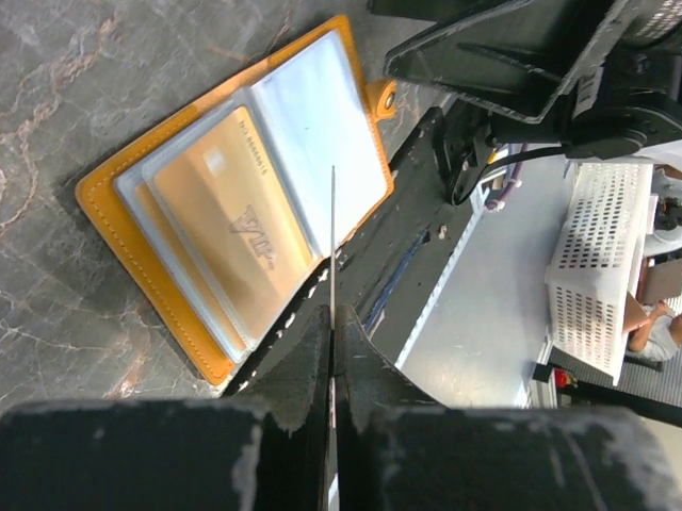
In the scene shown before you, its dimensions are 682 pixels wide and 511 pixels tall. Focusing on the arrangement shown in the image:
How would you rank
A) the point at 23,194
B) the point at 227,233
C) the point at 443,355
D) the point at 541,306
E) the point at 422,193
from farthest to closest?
the point at 541,306 → the point at 443,355 → the point at 422,193 → the point at 227,233 → the point at 23,194

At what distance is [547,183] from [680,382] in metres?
4.09

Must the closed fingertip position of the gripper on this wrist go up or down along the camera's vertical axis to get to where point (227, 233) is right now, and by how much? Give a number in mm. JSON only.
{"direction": "up", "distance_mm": 28}

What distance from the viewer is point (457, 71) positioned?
0.715ft

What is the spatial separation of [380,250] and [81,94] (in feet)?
0.65

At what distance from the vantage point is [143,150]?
0.16 metres

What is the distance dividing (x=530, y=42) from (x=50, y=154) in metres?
0.20

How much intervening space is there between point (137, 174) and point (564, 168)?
677mm

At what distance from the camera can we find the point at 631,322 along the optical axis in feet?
2.35

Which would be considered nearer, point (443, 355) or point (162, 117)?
point (162, 117)

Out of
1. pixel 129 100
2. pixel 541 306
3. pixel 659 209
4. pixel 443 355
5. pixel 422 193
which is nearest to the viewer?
pixel 129 100

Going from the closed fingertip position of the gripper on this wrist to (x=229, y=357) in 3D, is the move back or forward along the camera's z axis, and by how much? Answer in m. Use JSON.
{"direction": "forward", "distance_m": 0.047}

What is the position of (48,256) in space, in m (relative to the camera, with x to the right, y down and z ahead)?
(-0.092, 0.000, 0.144)

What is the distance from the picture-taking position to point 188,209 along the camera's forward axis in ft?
0.55

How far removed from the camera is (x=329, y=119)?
22.6 centimetres

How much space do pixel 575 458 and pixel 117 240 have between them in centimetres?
15.2

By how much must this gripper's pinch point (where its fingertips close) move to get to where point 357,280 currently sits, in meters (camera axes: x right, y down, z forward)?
(0.013, -0.004, 0.138)

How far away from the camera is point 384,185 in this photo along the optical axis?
0.892 ft

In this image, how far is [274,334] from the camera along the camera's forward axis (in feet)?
0.77

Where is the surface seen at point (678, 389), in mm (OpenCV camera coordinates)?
(2704, 1073, 3670)

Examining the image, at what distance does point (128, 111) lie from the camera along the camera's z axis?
15.8cm

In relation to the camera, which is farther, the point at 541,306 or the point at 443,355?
the point at 541,306

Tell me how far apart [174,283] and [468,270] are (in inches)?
12.39

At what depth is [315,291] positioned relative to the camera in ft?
0.84

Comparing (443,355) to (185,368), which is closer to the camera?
(185,368)

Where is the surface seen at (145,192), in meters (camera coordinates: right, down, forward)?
(-0.066, -0.021, 0.154)

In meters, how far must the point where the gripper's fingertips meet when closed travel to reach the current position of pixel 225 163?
0.08
